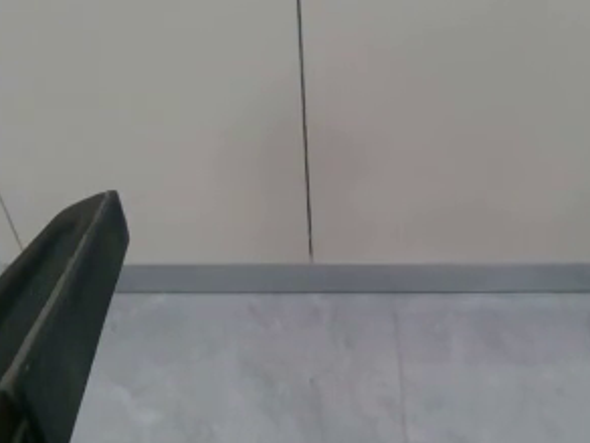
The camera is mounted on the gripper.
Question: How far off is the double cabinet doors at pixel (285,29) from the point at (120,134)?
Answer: 24.1 cm

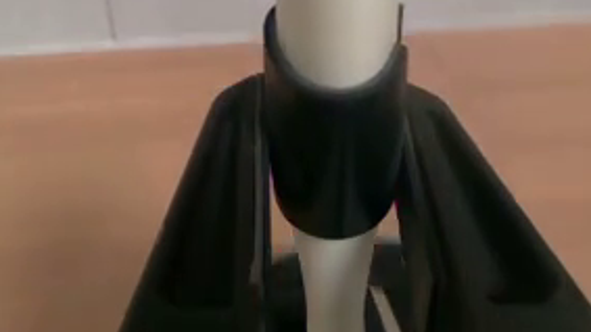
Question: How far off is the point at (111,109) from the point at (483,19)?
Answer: 40.0 cm

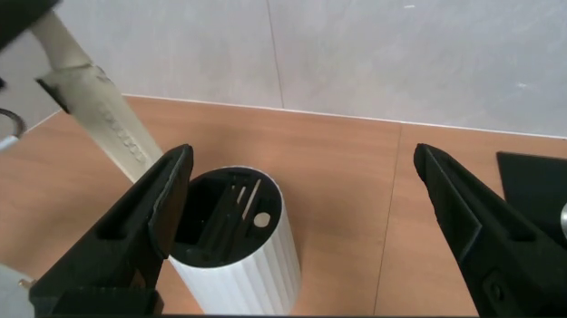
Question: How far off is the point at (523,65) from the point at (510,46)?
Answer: 4.7 cm

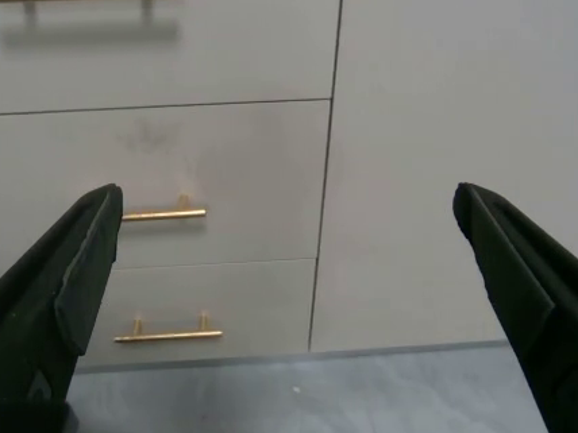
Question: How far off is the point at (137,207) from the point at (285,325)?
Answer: 29.2 cm

